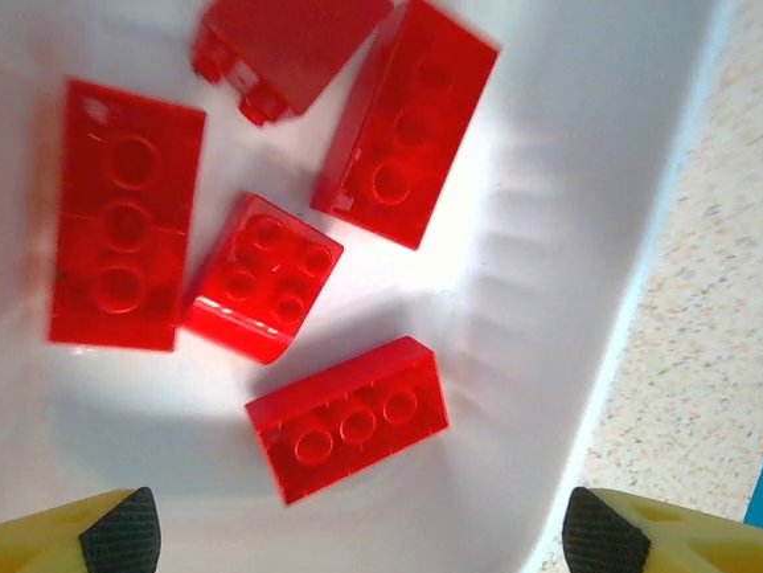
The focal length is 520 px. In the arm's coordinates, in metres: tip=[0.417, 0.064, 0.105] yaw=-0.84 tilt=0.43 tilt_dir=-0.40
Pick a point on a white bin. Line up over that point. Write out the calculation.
White bin: pixel (563, 265)
Where the gripper would land: (264, 370)
Offset right in the image ≈ 0.099 m
Offset up in the image ≈ 0.029 m
Image right, in the arm's axes = (cos(yaw), sin(yaw)) = (cos(-0.84), sin(-0.84)) = (0.667, -0.745)
Image up, in the arm's axes = (-sin(yaw), cos(yaw)) = (0.745, 0.667)
Move = offset right * image right + offset up * image up = 0.099 * (0.667, -0.745) + 0.029 * (0.745, 0.667) = (0.088, -0.054) m
Target = tip + move = (0.417, 0.064) + (0.088, -0.054) = (0.505, 0.010) m
Length of the move = sqrt(0.088^2 + (-0.054)^2) = 0.103 m
Lined up already (within 0.02 m)? 0.103 >= 0.02, so no
